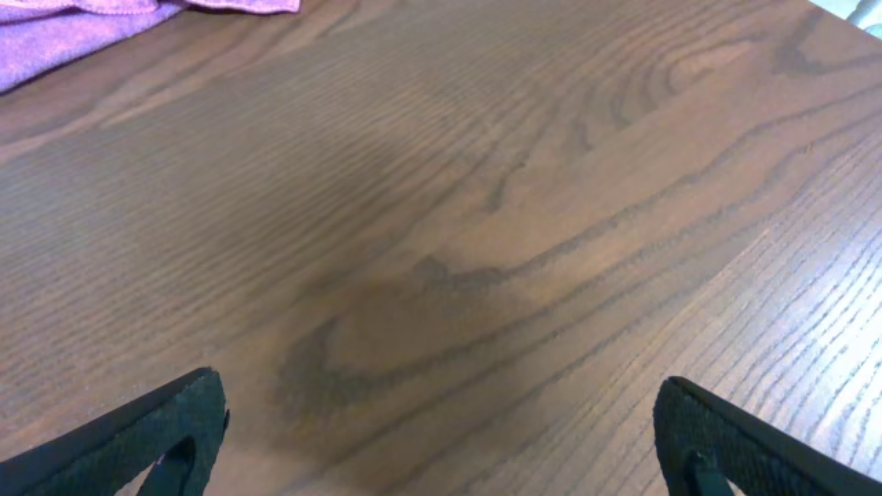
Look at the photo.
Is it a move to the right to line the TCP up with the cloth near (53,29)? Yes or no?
No.
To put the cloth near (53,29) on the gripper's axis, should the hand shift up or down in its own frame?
Up.
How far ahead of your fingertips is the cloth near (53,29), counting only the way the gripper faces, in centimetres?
Approximately 22.8 cm.
